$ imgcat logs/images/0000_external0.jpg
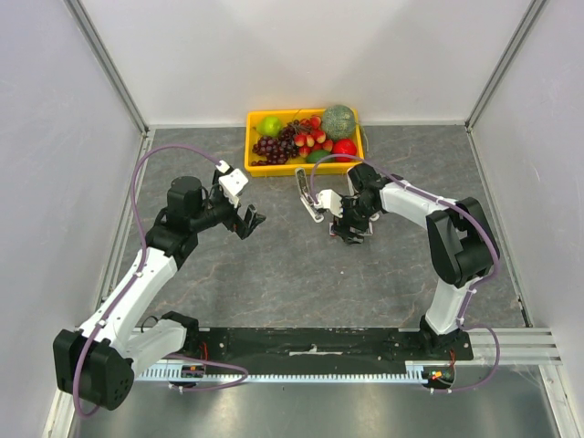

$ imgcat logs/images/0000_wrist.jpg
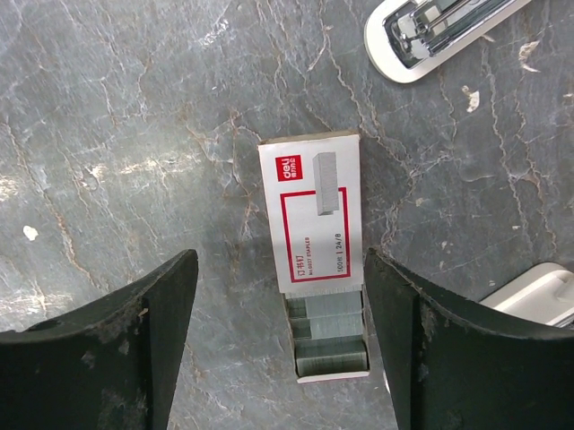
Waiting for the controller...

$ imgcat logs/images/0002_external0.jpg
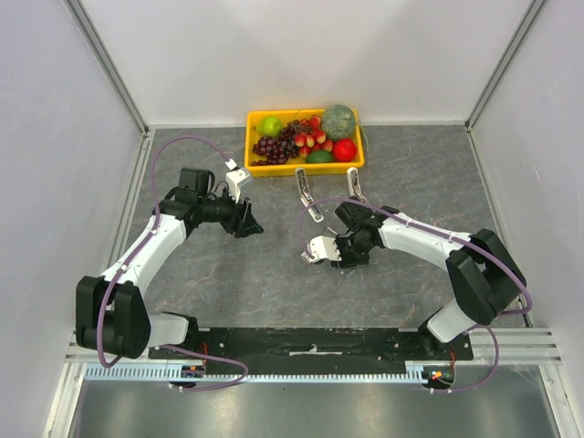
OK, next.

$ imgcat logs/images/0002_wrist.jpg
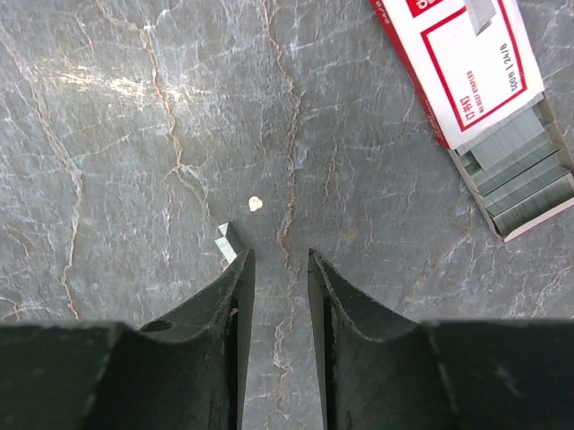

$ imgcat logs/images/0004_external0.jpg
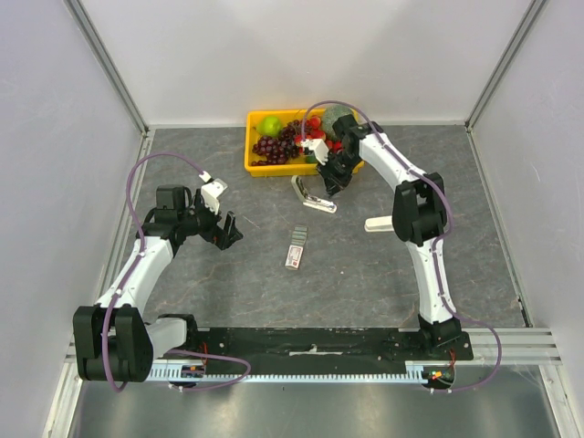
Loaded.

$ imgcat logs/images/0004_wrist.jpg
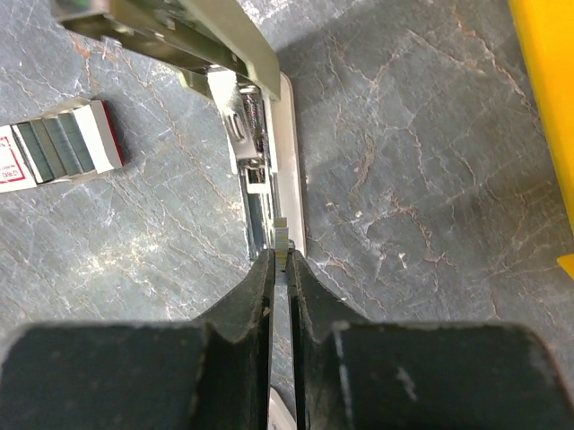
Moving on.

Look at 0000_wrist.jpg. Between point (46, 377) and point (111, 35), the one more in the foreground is point (46, 377).
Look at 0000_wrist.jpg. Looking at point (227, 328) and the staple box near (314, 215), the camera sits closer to the staple box near (314, 215).
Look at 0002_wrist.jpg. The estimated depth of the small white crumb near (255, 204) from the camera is 6.2 inches.
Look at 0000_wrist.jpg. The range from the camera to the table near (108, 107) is 5.6 inches.
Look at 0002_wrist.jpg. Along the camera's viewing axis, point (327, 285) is 4.0 inches out.
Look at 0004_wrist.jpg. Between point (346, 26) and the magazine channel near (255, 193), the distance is 3.3 inches.
